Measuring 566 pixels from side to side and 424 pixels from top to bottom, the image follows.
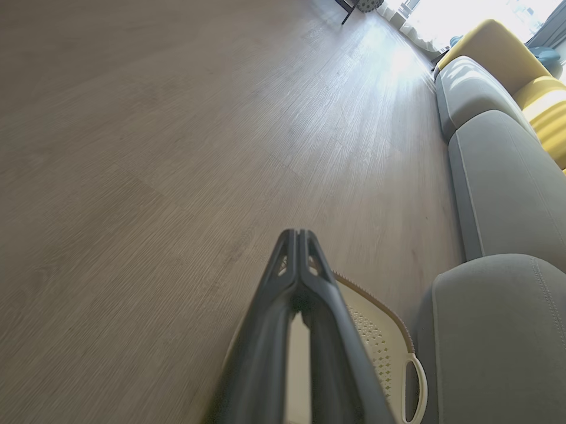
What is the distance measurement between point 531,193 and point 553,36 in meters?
3.450

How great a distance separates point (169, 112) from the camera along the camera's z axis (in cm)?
73.6

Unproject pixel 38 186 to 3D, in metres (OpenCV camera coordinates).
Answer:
(-0.411, -0.042, 0.501)

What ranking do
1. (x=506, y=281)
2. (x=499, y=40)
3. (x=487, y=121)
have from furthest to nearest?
(x=499, y=40) → (x=487, y=121) → (x=506, y=281)

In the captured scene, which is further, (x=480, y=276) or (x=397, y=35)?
(x=397, y=35)

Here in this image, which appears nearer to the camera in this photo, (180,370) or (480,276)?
(180,370)

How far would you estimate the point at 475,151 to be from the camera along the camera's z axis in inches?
52.30

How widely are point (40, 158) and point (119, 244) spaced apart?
0.702 ft

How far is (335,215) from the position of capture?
2.748 ft

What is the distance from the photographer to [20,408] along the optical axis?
358mm

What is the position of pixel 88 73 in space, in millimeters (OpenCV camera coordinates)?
(-454, -324, 681)

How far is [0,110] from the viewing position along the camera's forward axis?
0.539m

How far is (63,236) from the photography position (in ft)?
1.575

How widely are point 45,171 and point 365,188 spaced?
850 mm

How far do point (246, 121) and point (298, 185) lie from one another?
254 mm

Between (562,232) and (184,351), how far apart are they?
1.032 metres

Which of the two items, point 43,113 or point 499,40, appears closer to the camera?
point 43,113

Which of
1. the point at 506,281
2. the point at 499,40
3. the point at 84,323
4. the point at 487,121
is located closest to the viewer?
the point at 84,323

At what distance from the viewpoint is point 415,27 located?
3.266m

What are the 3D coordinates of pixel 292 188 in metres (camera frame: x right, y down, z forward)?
(0.025, -0.067, 0.806)

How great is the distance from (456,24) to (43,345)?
4313mm

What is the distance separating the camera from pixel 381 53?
87.19 inches

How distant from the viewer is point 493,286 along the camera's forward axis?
551mm
